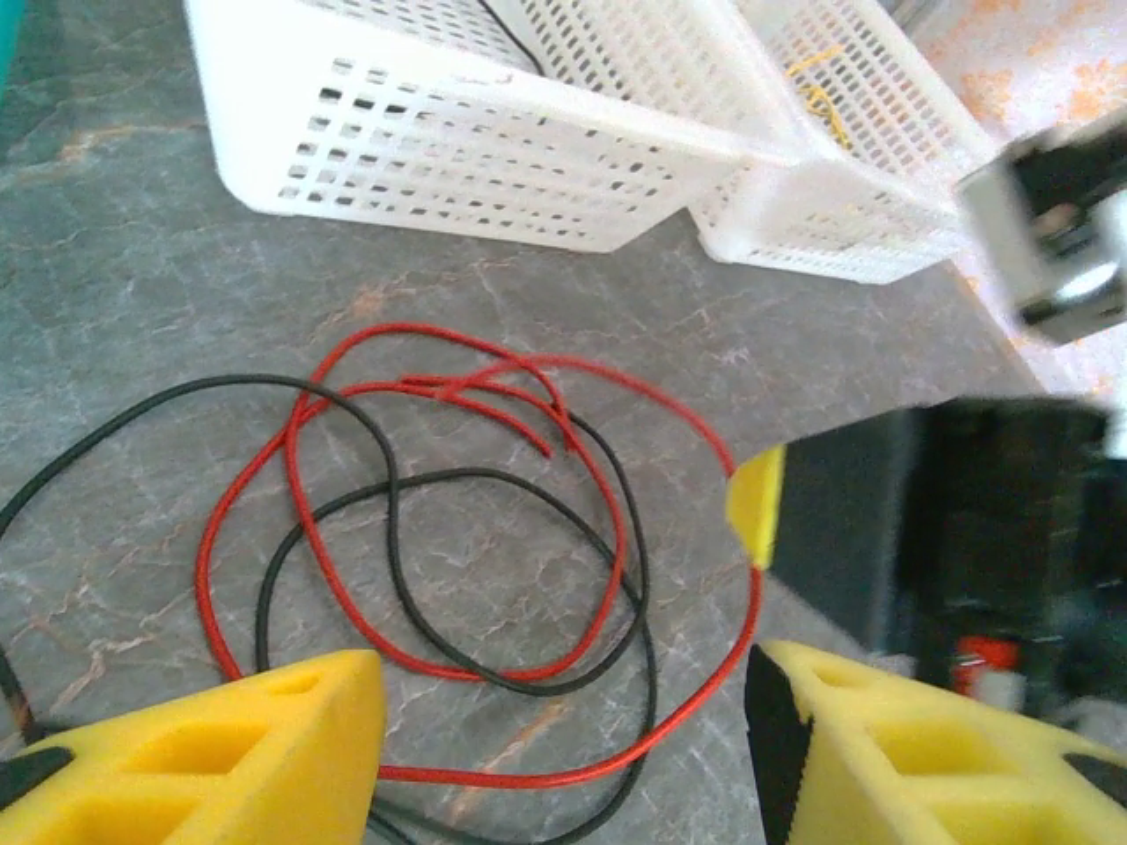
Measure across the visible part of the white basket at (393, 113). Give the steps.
Actual size ≈ 19.2 cm
Opposite edges: (203, 86), (747, 152)
Apparent size = √((747 - 203)² + (152 - 86)²) = 548 px
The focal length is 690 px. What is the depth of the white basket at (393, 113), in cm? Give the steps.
Depth = focal length × actual size / apparent size = 690 × 19.2 / 548 = 24.2 cm
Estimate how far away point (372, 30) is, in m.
0.185
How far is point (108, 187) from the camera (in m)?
0.246
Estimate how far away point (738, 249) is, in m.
0.408
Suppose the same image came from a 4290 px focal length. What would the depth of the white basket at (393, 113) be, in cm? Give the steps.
Depth = focal length × actual size / apparent size = 4290 × 19.2 / 548 = 150.3 cm
